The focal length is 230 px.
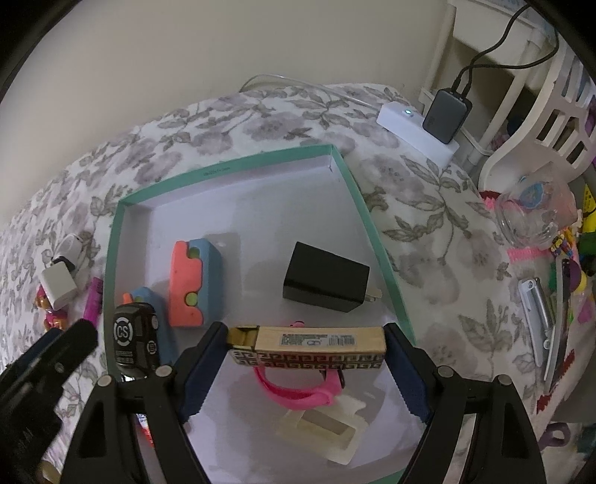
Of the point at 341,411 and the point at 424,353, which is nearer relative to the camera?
the point at 424,353

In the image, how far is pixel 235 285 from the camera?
177 mm

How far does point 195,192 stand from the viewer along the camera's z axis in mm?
209

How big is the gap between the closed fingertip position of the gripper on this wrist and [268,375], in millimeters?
58

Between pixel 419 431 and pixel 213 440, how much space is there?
0.548ft

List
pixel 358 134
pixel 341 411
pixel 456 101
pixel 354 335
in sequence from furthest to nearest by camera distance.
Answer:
pixel 358 134 → pixel 456 101 → pixel 341 411 → pixel 354 335

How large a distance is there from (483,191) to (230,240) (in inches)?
13.17

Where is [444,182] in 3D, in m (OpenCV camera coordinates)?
(0.176, -0.099, 0.233)

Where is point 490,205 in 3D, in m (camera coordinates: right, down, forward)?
(0.260, -0.079, 0.232)

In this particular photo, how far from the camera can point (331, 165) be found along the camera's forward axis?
21.9 centimetres

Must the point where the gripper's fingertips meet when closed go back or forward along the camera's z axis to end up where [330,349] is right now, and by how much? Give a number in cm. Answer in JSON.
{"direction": "back", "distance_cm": 3.2}

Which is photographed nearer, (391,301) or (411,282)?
(391,301)

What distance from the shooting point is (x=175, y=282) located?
0.155 meters

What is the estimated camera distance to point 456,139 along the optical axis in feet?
0.996

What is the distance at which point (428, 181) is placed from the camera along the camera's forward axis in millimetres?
230

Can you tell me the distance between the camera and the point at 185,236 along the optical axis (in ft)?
0.633

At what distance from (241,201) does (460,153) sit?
390 mm

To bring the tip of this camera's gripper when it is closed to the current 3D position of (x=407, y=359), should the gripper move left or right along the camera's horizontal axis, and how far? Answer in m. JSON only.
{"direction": "right", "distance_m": 0.041}

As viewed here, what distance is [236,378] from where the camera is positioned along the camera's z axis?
5.92 inches

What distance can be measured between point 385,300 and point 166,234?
0.679 ft

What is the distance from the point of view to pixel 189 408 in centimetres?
6.2

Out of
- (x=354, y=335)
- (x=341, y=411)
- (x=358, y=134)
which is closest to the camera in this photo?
(x=354, y=335)

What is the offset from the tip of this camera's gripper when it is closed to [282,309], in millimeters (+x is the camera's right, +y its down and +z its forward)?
(-17, -1, 42)

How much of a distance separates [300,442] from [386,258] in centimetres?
15.3

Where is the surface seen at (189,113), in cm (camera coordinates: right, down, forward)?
(-18.2, -24.0, 27.9)

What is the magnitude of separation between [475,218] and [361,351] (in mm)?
235

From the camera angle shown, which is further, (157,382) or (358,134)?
(358,134)
